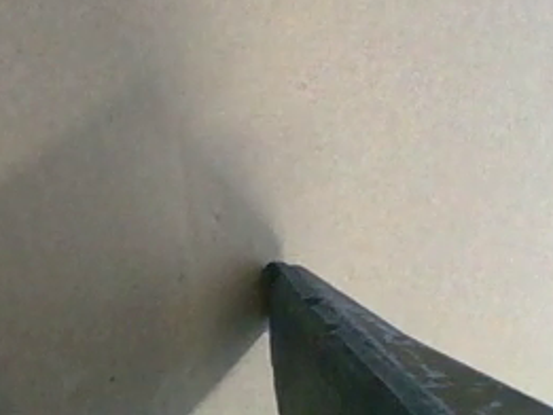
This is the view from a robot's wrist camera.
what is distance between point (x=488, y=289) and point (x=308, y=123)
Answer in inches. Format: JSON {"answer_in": 3.5}
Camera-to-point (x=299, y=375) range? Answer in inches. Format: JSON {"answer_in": 5.1}
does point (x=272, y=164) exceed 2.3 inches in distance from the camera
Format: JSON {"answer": true}
